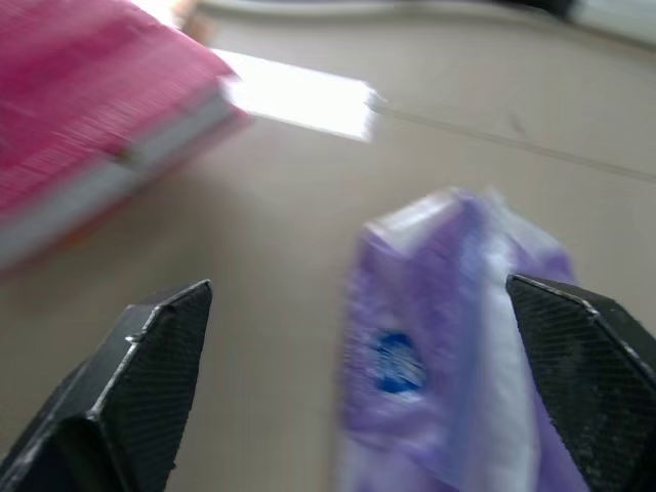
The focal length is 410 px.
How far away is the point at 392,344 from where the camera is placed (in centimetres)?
15.1

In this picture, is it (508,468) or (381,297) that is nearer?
(508,468)

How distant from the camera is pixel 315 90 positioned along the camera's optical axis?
0.877 feet

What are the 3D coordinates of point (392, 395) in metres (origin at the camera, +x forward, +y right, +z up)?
(0.140, 0.023, -0.052)

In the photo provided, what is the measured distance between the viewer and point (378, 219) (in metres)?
0.208

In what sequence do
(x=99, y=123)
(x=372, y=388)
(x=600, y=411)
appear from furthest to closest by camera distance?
(x=99, y=123)
(x=372, y=388)
(x=600, y=411)

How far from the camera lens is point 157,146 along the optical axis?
18.9 centimetres

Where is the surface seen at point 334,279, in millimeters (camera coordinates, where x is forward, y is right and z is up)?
(192, 5, -16)

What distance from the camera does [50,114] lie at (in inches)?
7.19

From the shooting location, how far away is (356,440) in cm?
14.2

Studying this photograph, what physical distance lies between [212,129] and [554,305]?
0.179 metres

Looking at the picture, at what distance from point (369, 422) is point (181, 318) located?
0.087 meters

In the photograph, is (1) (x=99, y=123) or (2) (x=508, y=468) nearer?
(2) (x=508, y=468)

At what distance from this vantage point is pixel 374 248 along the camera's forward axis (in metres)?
0.170

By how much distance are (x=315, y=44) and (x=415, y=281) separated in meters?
0.218

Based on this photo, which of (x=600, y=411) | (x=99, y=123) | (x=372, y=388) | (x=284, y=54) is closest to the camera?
(x=600, y=411)

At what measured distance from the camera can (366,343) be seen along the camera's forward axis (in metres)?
0.155

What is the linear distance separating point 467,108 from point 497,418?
20.1 centimetres

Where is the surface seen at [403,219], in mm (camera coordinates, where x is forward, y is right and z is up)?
(169, 33, 11)

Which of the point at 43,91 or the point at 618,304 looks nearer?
the point at 618,304

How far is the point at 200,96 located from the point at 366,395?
0.498 feet

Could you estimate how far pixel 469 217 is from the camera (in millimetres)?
151

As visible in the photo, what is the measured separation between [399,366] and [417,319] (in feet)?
0.060
